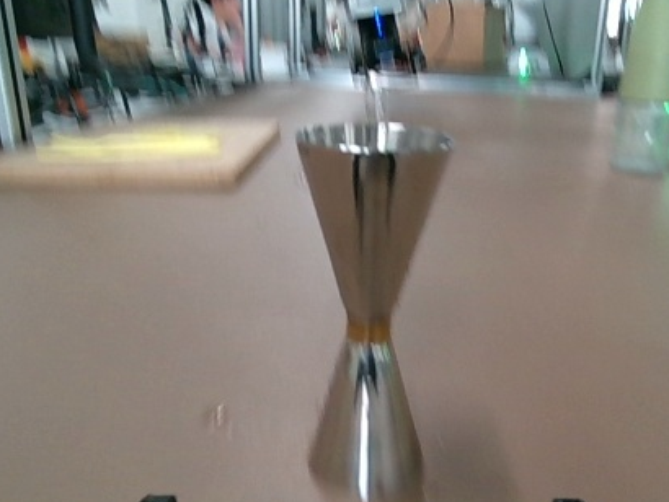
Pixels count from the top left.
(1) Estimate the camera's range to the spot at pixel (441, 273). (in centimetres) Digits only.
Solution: 40.2
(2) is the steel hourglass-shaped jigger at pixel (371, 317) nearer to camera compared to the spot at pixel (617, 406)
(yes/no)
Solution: yes
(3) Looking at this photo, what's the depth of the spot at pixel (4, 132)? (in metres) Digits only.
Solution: 0.741
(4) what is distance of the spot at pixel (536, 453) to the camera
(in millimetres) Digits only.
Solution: 223
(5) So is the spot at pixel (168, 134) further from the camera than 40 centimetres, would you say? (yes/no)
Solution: yes
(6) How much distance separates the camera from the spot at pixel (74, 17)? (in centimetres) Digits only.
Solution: 141.1
